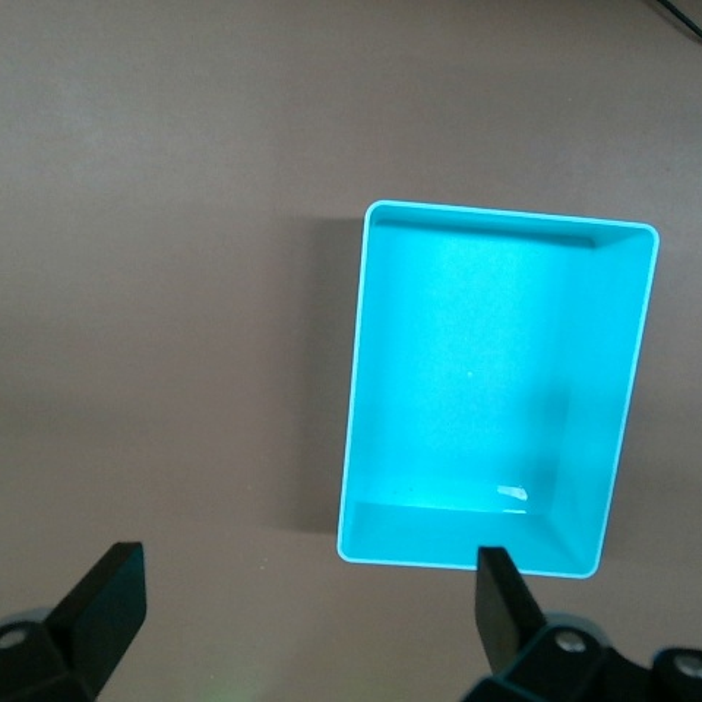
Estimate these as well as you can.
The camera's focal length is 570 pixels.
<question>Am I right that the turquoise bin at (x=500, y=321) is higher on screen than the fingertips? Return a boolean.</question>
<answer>True</answer>
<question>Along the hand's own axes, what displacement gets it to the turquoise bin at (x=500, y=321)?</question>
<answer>Right by 0.164 m / up by 0.044 m / forward by 0.416 m</answer>
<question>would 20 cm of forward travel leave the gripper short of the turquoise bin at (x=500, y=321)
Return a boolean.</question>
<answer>True</answer>
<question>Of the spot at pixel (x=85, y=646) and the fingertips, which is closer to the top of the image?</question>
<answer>The fingertips</answer>
